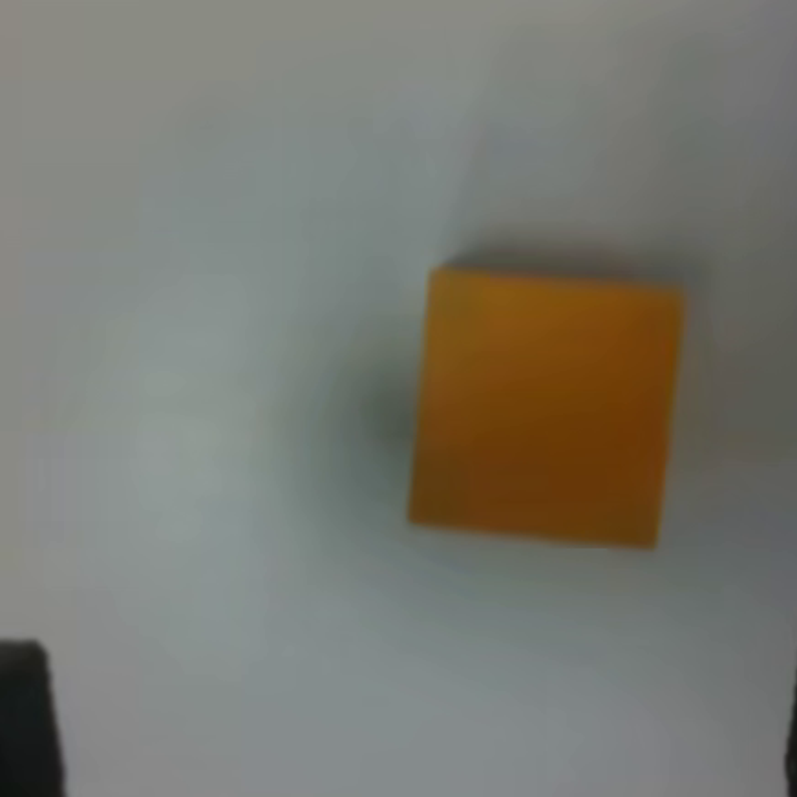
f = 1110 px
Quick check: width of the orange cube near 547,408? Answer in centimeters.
Maybe 3.9 centimeters.
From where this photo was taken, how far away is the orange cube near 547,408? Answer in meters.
0.174 meters, roughly.
